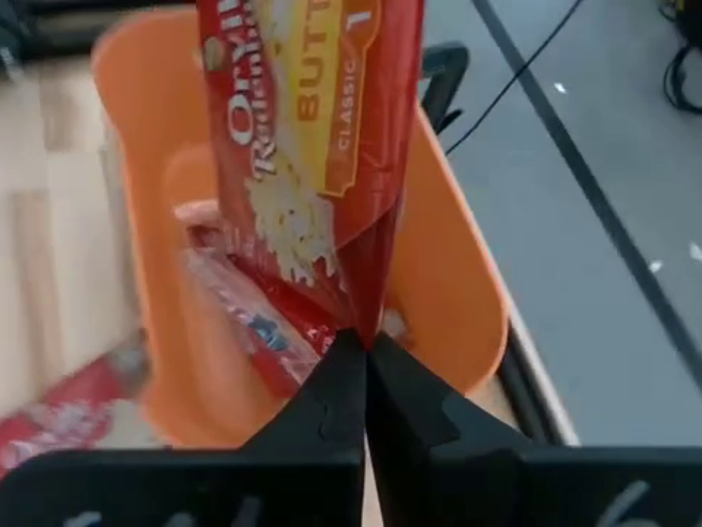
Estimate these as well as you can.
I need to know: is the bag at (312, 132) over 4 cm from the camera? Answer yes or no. yes
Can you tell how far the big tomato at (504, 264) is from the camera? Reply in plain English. No big tomato in view, so I can't say.
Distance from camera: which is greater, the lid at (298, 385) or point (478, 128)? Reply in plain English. The camera can't see the lid from here.
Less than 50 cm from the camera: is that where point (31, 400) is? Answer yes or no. yes
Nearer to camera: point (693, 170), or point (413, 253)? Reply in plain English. Point (413, 253) is closer.
